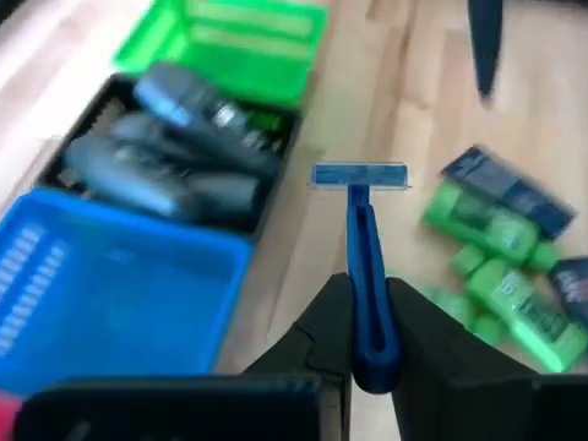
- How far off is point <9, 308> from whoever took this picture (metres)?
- 0.263 metres.
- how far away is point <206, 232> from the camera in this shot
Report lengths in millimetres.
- 245 millimetres.
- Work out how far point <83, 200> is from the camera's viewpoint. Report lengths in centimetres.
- 25.9 centimetres.
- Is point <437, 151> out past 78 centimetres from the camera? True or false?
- False.
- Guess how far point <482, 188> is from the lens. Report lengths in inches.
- 11.8 inches.
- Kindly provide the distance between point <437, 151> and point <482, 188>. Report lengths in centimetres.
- 5.7 centimetres.
